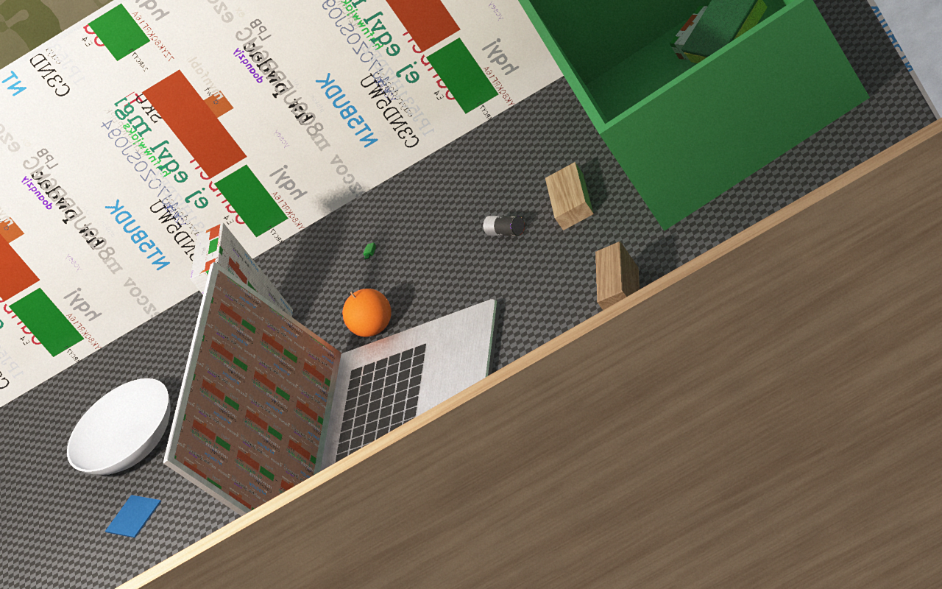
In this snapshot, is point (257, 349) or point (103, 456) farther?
point (103, 456)

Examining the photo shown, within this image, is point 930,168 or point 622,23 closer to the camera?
point 930,168

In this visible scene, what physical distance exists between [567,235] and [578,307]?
150 millimetres

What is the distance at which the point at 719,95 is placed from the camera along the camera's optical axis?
10.891ft

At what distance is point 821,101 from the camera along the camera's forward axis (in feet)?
11.02

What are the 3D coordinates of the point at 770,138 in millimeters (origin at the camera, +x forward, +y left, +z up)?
(3369, -366, 191)

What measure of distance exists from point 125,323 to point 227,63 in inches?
17.46

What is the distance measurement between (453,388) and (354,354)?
8.31 inches

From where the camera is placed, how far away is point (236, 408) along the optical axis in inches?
131.89

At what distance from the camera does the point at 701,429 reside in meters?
2.88

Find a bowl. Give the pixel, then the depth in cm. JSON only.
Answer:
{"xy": [120, 428], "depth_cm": 371.6}

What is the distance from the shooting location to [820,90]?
3.35 metres

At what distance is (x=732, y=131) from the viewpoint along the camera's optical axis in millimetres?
3350

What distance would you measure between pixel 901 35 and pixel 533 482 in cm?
207.3

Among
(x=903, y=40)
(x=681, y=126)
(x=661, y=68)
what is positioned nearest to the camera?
(x=681, y=126)

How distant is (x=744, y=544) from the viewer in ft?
9.76

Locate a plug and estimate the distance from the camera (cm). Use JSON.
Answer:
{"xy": [369, 250], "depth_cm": 370.1}

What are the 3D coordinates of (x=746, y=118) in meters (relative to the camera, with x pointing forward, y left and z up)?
(3.346, -0.335, 0.214)

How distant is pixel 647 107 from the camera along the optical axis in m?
3.30
